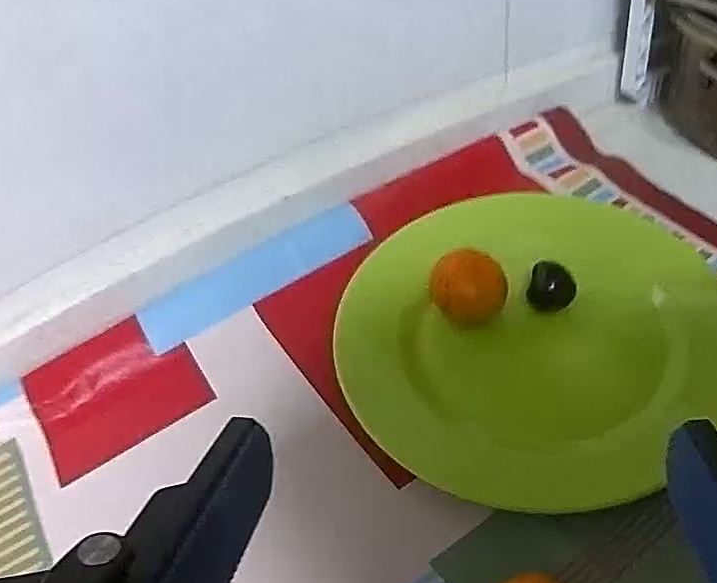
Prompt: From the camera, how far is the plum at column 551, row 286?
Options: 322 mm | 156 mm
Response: 322 mm

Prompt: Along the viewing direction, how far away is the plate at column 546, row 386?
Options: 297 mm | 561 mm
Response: 297 mm

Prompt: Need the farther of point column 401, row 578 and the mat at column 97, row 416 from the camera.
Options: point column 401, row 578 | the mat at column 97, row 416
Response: the mat at column 97, row 416

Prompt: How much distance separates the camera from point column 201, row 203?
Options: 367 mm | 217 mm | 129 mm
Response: 367 mm

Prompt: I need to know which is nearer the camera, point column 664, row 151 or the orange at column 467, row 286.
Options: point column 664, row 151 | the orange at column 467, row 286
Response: the orange at column 467, row 286

